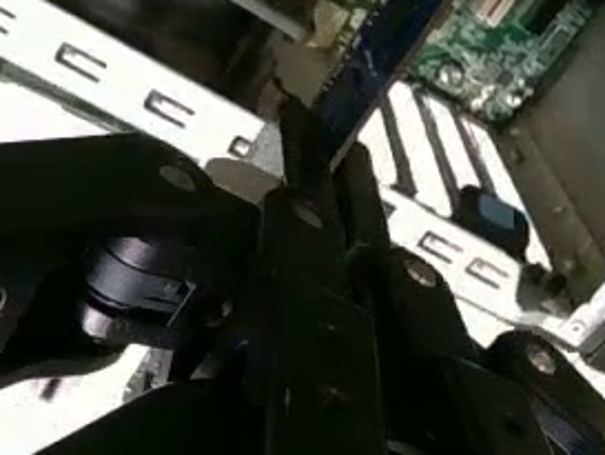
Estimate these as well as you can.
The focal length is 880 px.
**Is the camera more than 10 cm away from the surface at (158,54)?
A: No
B: Yes**
B

**Which one is deeper in the image, the surface at (413,300) or the surface at (426,85)?
A: the surface at (426,85)
B: the surface at (413,300)**
A

**From the camera, how far is the surface at (349,413)?
A: 8.2 cm
B: 28.6 cm
C: 15.3 cm
D: 53.6 cm**
A

**What's the depth of the surface at (29,265) in this frame?
A: 18.6 cm
B: 9.1 cm
C: 6.4 cm
D: 13.0 cm**
B

**Between the surface at (413,300) and the surface at (426,85), what's the distance?
A: 26.1 cm
B: 17.2 cm**
A

**Can you tell how far the surface at (100,265) is from the camera?
A: 10.2 cm
B: 5.1 cm**
A

**what is distance of the surface at (473,49) to the camera
A: 19.1 cm
B: 35.9 cm**
B

**What's the as-the-crow-flies distance from the surface at (29,265) to the surface at (349,413)?
A: 3.7 cm
B: 7.0 cm**
A

